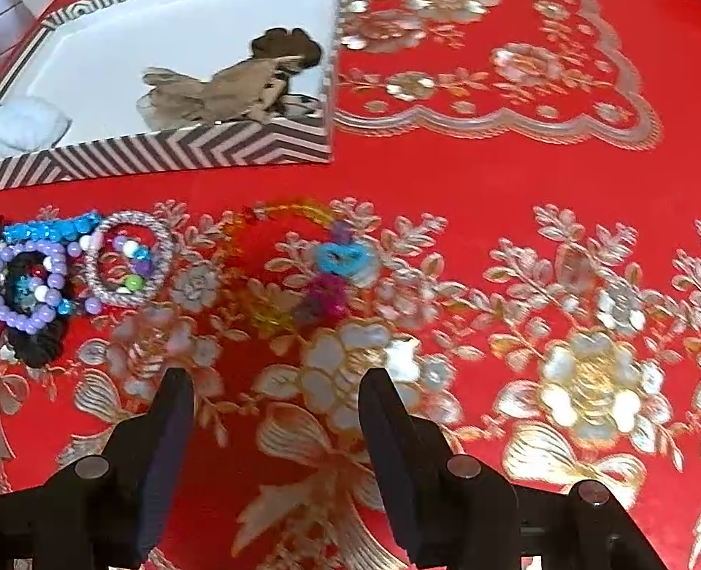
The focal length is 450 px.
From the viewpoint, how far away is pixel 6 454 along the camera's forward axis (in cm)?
18.2

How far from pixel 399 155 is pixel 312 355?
114 millimetres

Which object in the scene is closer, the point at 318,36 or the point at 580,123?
the point at 580,123

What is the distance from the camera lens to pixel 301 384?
186 millimetres

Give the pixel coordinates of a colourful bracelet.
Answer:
(307, 267)

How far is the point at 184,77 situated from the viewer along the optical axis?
239 millimetres

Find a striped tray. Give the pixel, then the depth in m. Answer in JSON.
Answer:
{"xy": [147, 160], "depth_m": 0.233}

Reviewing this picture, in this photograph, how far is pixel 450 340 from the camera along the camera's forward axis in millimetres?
186

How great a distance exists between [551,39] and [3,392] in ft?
1.375

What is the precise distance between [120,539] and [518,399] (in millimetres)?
155

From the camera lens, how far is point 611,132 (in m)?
0.221

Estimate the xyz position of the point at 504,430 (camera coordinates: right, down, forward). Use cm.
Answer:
(6.3, 5.8, 16.8)

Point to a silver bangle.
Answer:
(129, 263)

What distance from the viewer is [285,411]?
182 millimetres

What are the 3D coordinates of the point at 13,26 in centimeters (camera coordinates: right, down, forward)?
(-74.3, -60.0, 68.7)

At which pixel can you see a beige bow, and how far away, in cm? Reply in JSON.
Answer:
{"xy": [228, 90], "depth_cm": 20.9}

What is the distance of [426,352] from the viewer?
0.186m

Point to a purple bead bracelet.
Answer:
[31,275]

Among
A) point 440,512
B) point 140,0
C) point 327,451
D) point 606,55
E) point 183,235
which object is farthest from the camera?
point 140,0

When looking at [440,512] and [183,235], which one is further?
[183,235]

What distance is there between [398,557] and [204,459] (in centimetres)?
9.1

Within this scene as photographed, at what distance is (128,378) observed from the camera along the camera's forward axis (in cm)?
19.5
